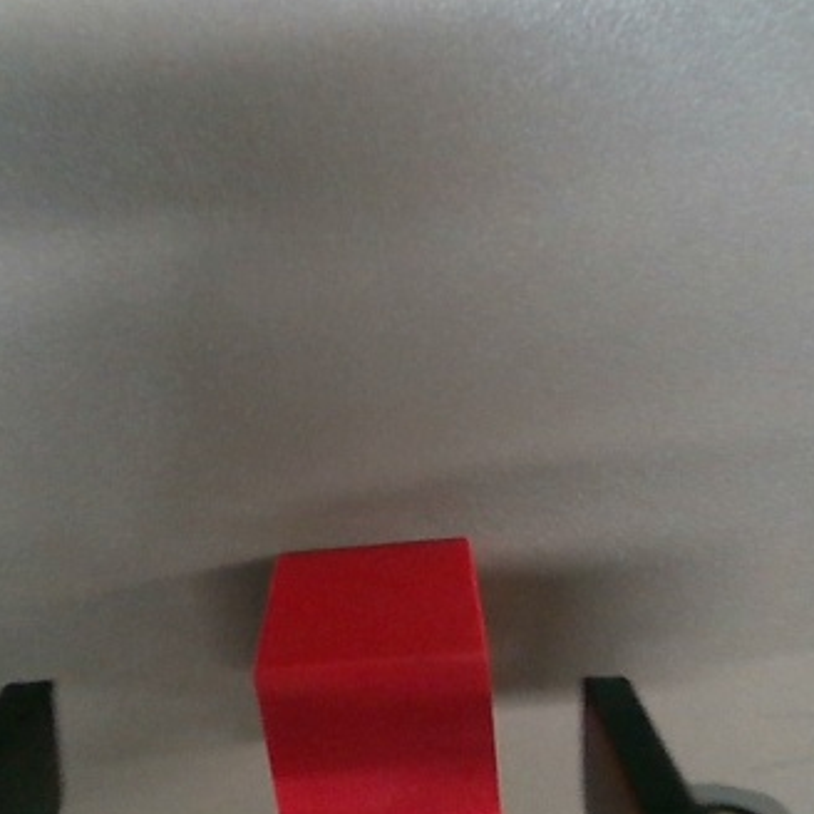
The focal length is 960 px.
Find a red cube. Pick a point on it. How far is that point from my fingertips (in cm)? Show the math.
Where the fingertips would meet: pixel (319, 703), depth ≈ 16.4 cm
Red cube: pixel (373, 686), depth ≈ 14.5 cm
Ahead = object depth − fingertip depth = 14.5 − 16.4 = -1.9 cm
Right of the fingertips ≈ 0.9 cm
Down from the fingertips ≈ -1.0 cm
Straight-line distance = √(ahead² + right² + down²) = √((-1.9)² + 0.9² + (-1.0)²) = 2.3 cm
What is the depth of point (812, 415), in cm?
16.4
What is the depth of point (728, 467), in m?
0.167
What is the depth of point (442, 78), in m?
0.148
